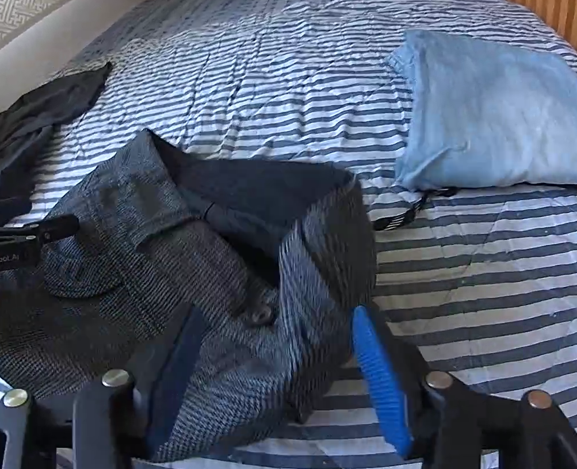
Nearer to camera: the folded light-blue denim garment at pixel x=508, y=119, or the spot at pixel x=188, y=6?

The folded light-blue denim garment at pixel x=508, y=119 sits closer.

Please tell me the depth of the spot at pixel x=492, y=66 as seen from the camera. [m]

That's 0.331 metres.

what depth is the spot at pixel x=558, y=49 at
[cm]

Looks like 43.3 centimetres.

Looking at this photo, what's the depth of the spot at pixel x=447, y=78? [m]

About 0.315 metres from the camera.

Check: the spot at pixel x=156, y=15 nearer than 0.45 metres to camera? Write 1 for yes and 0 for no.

0

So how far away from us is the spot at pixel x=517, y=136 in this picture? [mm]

The spot at pixel x=517, y=136 sits about 275 millimetres away.

